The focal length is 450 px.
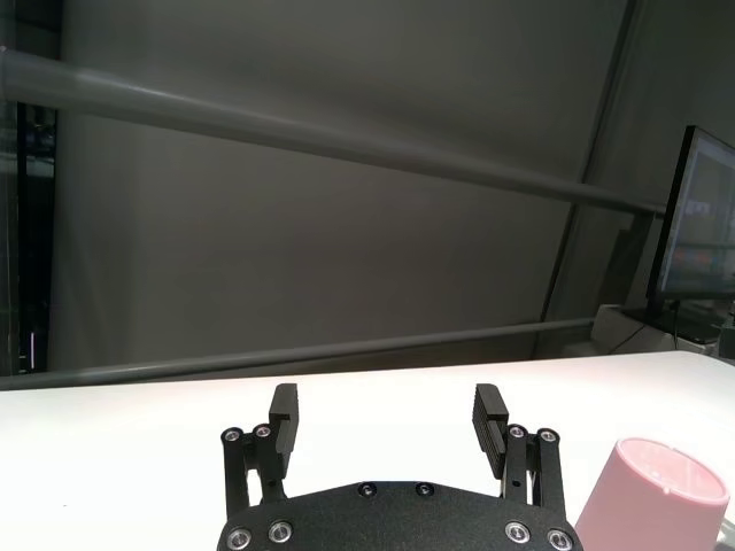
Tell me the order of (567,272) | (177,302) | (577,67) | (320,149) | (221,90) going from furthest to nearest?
(567,272) > (577,67) > (177,302) > (221,90) > (320,149)

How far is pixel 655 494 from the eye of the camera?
0.175 meters

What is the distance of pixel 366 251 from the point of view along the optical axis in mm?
990

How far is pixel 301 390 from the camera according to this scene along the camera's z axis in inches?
15.81

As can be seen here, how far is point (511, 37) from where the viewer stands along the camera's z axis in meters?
1.051

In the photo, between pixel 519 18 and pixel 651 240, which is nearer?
pixel 519 18

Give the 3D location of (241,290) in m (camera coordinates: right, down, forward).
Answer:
(-0.230, 0.031, 0.849)

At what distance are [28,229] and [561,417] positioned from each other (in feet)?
2.476

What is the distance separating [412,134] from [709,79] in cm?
140.3

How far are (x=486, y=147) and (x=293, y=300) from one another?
60.9 centimetres

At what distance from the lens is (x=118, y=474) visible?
0.870 ft

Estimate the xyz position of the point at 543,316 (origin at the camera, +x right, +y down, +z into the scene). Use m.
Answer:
(0.593, 0.137, 1.479)

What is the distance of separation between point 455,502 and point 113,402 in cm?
31.0

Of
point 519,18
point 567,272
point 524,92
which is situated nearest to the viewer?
point 519,18

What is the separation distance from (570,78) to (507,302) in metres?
0.642

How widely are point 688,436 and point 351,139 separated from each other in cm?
54.0

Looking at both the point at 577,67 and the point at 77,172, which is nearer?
the point at 77,172

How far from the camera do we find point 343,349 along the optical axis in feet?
2.628

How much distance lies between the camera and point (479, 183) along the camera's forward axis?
32.89 inches

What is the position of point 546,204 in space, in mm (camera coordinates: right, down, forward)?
(532, -204, 1309)

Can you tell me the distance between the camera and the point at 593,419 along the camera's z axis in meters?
0.452

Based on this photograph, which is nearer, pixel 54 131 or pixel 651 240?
pixel 54 131

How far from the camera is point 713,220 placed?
1.054 meters
